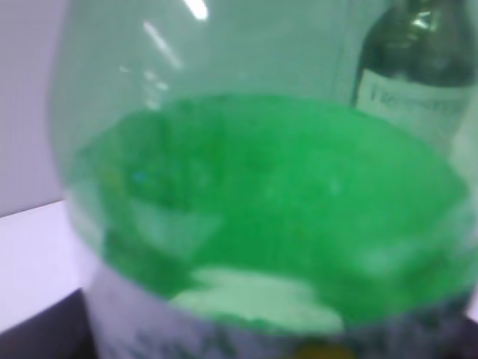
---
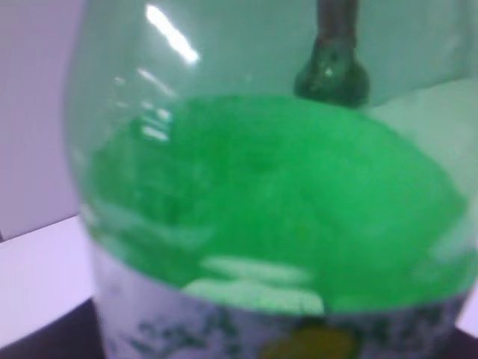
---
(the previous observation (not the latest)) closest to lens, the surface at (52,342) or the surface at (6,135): The surface at (52,342).
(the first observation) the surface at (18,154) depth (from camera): 21.6 cm.
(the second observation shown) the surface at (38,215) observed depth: 34.3 cm.
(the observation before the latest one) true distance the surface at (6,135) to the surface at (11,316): 10.7 cm.
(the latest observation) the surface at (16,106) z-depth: 29.7 cm.
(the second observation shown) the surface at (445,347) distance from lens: 6.5 cm.
